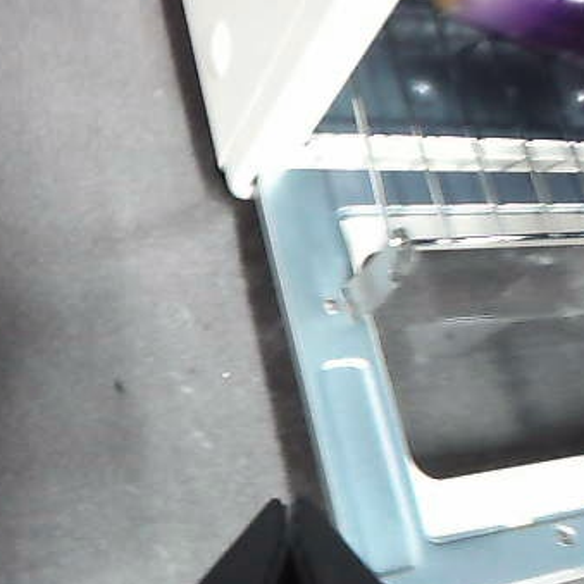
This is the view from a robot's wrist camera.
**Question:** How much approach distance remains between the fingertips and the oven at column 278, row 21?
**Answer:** Around 15.7 cm forward.

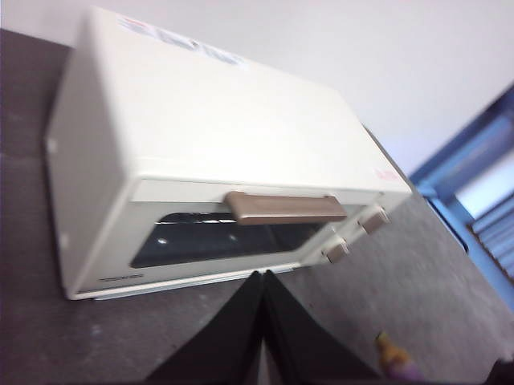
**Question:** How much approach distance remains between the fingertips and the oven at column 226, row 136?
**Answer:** Around 20.4 cm forward.

